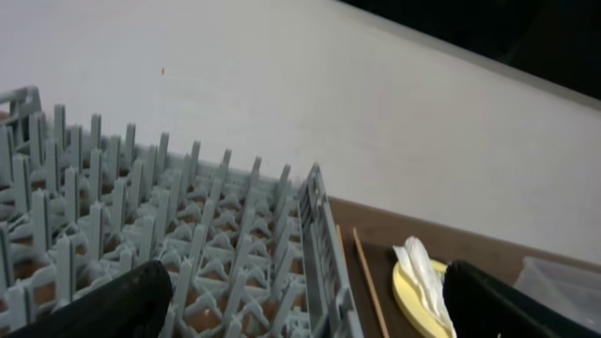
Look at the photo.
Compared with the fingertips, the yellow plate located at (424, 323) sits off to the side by 7 in right.
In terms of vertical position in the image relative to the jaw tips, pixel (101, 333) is further down.
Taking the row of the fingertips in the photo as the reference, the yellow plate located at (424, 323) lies below it.
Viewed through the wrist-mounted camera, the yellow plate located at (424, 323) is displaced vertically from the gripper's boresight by 12 in down.
